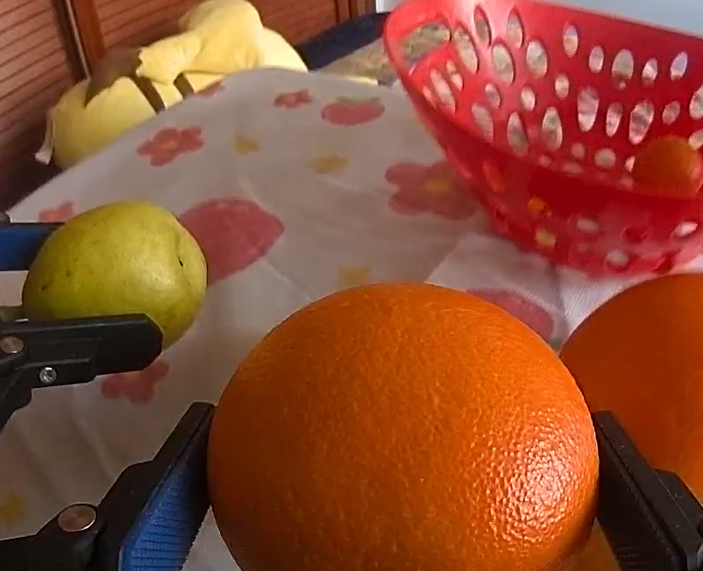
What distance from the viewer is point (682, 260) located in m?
0.223

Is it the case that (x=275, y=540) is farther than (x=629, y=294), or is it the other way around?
(x=629, y=294)

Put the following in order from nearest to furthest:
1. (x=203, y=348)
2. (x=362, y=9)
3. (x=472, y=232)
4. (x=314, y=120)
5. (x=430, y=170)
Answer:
1. (x=203, y=348)
2. (x=472, y=232)
3. (x=430, y=170)
4. (x=314, y=120)
5. (x=362, y=9)

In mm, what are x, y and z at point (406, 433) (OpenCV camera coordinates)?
(8, 22, 79)

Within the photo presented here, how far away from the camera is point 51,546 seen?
0.218 ft

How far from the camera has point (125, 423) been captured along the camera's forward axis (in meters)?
0.217

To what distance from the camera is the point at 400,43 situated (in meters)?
0.247

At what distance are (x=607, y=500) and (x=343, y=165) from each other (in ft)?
0.953

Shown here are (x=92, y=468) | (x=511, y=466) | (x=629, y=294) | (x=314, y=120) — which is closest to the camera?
(x=511, y=466)

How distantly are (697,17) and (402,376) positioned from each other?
2.107 m

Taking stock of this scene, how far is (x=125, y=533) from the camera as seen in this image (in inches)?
2.86

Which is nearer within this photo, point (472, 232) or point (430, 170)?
point (472, 232)

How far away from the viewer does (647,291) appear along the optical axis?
153 millimetres

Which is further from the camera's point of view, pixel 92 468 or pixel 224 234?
pixel 224 234

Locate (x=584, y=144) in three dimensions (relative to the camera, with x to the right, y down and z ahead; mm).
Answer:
(159, -96, 337)

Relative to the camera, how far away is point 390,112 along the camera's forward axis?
40.2cm

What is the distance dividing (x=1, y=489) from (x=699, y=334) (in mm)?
276

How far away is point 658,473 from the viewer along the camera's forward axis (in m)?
0.082

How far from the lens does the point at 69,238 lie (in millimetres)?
159

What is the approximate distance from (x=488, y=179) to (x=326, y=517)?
169 mm

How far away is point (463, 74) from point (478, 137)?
0.145 m

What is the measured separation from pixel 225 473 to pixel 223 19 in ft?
2.397

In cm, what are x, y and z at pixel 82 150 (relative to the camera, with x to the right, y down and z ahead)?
(-33.0, -16.0, 58.6)
